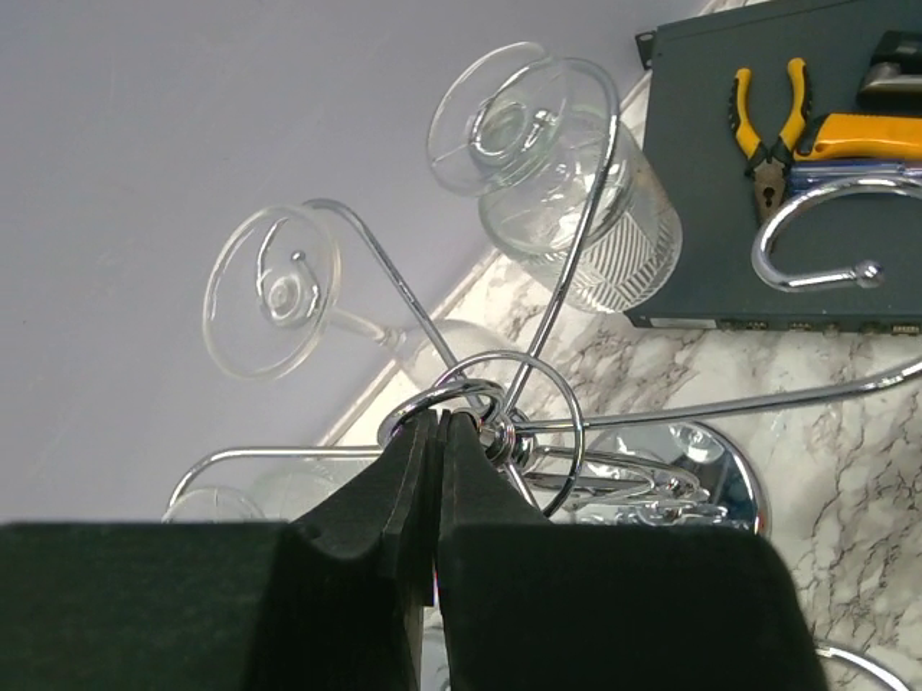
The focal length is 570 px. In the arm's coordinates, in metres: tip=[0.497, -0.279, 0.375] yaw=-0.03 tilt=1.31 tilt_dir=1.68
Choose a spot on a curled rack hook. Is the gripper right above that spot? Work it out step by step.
Curled rack hook: pixel (866, 274)
Where the gripper would land: (664, 532)
Offset right in the image ≈ 0.162 m
Offset up in the image ≈ 0.157 m
Image right, in the arm's axes = (cos(yaw), sin(yaw)) = (cos(-0.03), sin(-0.03)) = (1.000, -0.030)
Image up, in the arm's axes = (-sin(yaw), cos(yaw)) = (0.030, 1.000)
Move = offset right × image right + offset up × image up = 0.162 × (1.000, -0.030) + 0.157 × (0.030, 1.000) = (0.167, 0.152) m
Goal = tip + move = (0.497, -0.279) + (0.167, 0.152) = (0.664, -0.127) m
Length of the move = √(0.167² + 0.152²) = 0.226 m
Lined up (within 0.02 m)? 0.226 ≥ 0.02, so no
